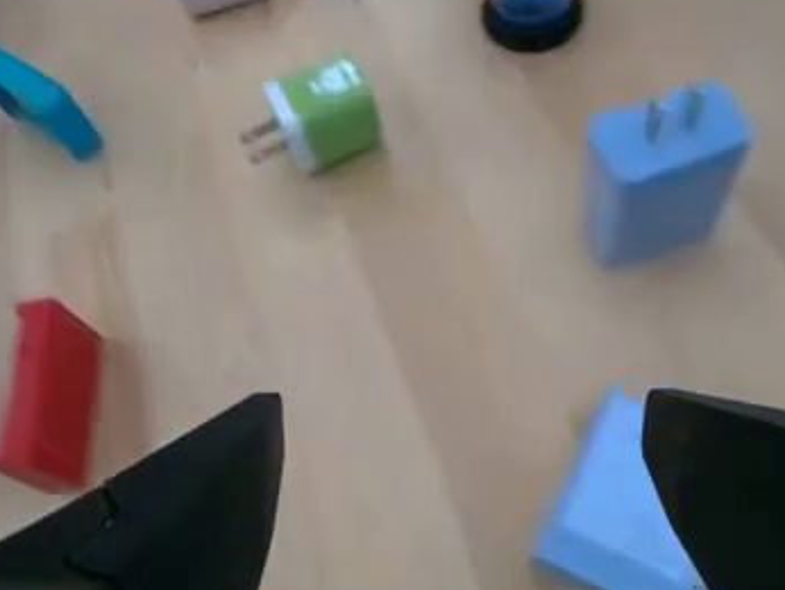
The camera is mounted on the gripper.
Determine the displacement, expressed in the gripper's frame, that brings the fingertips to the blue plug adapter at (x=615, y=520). 4.9cm to the right; 7.4cm down; 7.5cm forward.
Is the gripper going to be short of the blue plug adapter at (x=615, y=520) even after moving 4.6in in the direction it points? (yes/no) No.
